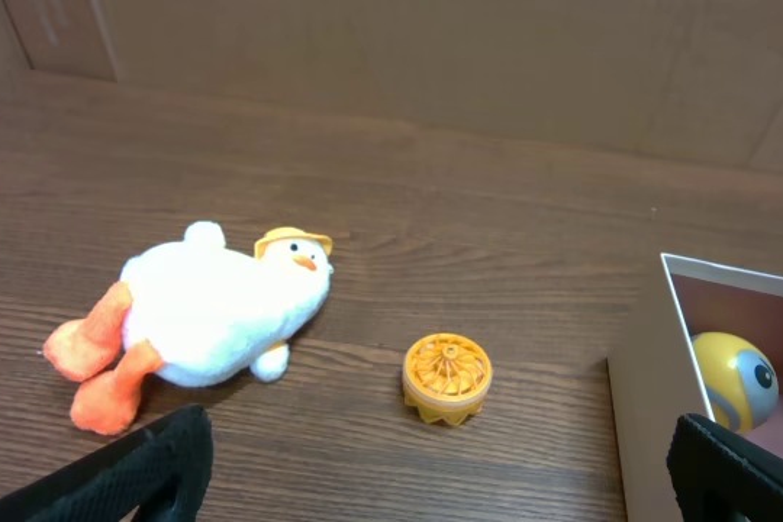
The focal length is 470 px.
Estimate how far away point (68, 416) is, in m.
0.246
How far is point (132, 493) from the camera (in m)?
0.072
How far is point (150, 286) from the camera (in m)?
0.232
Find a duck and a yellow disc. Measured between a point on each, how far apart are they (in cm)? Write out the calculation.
Duck: at (205, 306), depth ≈ 23.6 cm
Yellow disc: at (447, 363), depth ≈ 27.5 cm
Difference in the image plane ≈ 12.8 cm
Depth difference = 27.5 − 23.6 = 3.9 cm
Straight-line distance = √(difference in the image plane² + depth difference²) = √(12.8² + 3.9²) = 13.4 cm
